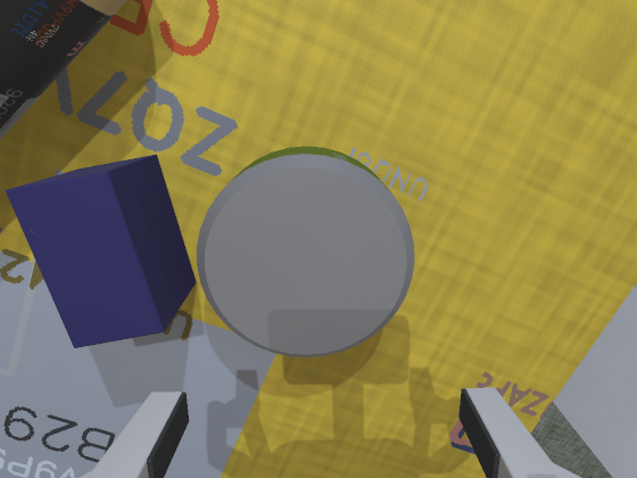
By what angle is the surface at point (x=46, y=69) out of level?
86 degrees

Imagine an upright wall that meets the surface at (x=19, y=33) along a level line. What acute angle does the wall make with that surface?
35 degrees

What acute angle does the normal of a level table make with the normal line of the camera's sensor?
18 degrees

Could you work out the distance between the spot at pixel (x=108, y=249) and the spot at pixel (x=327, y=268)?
0.08 m

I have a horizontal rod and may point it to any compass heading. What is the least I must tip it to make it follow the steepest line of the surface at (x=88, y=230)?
0 degrees

